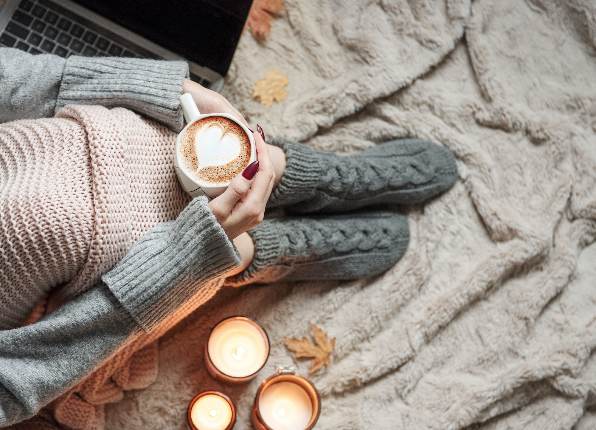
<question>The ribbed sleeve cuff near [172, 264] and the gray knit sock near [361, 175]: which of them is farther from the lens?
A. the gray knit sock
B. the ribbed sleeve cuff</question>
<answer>A.</answer>
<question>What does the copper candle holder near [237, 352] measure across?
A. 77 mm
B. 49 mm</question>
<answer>A.</answer>
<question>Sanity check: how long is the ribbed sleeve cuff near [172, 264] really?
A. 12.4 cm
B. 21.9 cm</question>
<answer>A.</answer>
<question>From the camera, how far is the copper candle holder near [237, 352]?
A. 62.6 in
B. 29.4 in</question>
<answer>B.</answer>
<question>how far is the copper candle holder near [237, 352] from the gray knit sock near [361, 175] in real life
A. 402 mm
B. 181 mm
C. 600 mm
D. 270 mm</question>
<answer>D.</answer>
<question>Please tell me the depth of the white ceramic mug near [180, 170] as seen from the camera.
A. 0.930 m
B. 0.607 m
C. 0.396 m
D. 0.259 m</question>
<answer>B.</answer>
